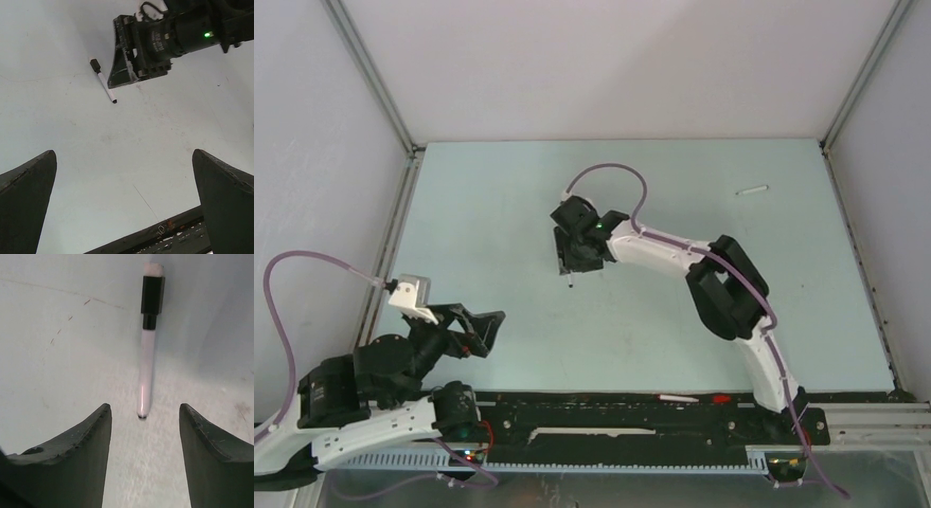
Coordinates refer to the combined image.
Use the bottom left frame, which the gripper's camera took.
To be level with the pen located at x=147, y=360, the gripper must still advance 1.5 inches.
